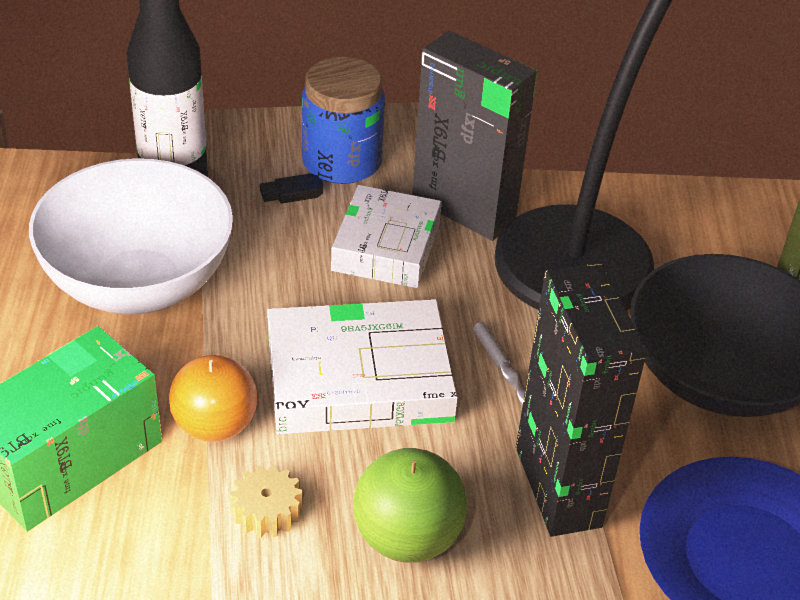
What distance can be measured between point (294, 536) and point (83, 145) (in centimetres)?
171.2

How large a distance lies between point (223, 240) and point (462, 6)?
1958 millimetres

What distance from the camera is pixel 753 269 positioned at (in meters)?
1.11

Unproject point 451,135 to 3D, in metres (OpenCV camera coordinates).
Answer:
(0.043, -0.138, 1.144)

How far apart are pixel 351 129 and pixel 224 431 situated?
325 millimetres

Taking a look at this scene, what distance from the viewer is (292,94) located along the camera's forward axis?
2.67 metres

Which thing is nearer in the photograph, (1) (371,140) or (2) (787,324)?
(2) (787,324)

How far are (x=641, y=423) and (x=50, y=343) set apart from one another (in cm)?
46.5

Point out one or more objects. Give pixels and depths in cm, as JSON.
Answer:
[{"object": "jar", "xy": [343, 120], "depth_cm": 117.5}]

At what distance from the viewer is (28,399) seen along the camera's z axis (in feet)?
3.07

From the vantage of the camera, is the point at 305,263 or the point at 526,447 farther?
the point at 305,263

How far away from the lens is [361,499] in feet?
3.00

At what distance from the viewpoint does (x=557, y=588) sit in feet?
3.06

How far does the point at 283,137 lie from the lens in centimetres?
127.6

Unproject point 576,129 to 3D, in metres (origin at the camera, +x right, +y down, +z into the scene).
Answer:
(0.340, -0.328, 2.633)

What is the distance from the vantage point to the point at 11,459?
89.8 centimetres

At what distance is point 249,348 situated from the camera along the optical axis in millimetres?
1080

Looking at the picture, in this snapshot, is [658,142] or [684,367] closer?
[684,367]
